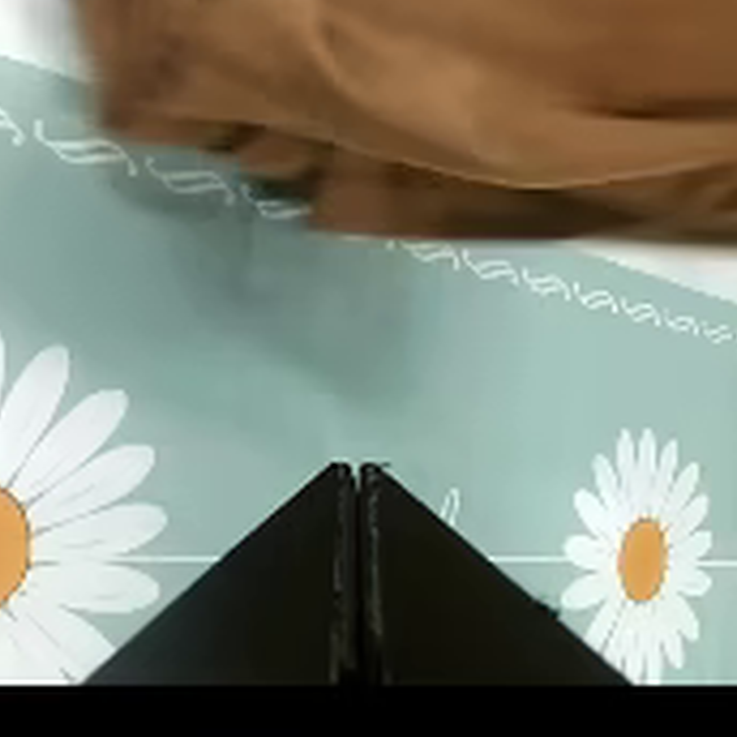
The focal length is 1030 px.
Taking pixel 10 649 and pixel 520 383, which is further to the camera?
pixel 520 383

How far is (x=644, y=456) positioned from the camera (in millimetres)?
477

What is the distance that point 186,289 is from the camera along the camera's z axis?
0.315 m

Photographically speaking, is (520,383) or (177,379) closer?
(177,379)

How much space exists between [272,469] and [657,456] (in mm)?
224

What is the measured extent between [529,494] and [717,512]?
0.149 meters

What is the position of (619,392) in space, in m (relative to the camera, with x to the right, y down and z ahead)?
(0.113, 0.011, 0.465)

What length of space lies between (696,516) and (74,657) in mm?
325

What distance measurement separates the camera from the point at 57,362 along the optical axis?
0.287 metres

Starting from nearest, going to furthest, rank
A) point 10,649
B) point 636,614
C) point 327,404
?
point 10,649 → point 327,404 → point 636,614

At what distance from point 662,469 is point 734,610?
0.333ft

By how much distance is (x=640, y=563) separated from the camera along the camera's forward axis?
18.66 inches

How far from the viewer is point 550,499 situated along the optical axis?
0.430 metres

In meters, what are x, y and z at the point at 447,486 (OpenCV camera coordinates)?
(0.030, 0.044, 0.390)

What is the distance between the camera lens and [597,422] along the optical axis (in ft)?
1.487

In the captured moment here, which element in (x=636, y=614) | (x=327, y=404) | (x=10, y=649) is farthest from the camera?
(x=636, y=614)

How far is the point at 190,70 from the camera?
0.941 feet

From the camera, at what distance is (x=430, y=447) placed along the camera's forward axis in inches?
15.14

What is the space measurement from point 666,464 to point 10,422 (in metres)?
0.320

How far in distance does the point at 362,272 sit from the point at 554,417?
0.396 feet

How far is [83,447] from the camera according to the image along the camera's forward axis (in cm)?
29.2

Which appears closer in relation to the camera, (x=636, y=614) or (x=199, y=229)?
(x=199, y=229)

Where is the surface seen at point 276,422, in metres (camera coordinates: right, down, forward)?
(-0.030, 0.017, 0.337)
